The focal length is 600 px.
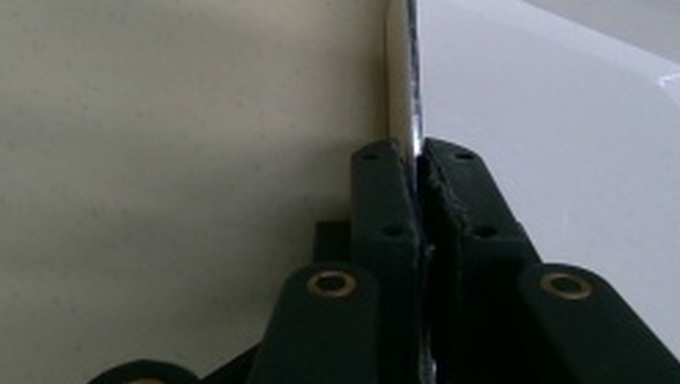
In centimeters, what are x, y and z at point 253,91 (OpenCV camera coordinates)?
(-1.7, -2.0, 11.6)

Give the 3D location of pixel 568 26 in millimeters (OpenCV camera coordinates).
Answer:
(66, -48, 165)

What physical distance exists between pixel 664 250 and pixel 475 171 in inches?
3.95

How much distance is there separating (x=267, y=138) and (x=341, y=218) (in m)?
0.021

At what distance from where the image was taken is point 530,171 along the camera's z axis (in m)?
0.137

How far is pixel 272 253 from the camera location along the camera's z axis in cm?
10.8

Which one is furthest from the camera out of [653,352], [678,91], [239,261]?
[678,91]

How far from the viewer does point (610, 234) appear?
0.149 meters

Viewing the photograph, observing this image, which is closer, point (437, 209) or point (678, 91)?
point (437, 209)

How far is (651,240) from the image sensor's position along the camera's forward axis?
0.159 meters

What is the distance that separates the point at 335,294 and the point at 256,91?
6.0 cm

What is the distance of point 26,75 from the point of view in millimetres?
97

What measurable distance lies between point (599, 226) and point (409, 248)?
0.091 m

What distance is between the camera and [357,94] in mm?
128

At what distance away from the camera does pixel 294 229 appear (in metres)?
0.112

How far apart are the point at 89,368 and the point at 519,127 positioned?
0.103 meters

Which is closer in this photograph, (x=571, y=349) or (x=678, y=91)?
(x=571, y=349)

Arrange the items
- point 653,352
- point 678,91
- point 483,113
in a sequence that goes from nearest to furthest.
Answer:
point 653,352 < point 483,113 < point 678,91

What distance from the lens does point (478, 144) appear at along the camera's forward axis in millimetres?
129

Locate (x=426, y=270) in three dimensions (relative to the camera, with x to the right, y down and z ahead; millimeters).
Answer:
(12, 10, 81)

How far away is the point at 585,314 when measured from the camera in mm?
63

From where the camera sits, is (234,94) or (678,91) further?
(678,91)

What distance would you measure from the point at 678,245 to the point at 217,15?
5.40 inches
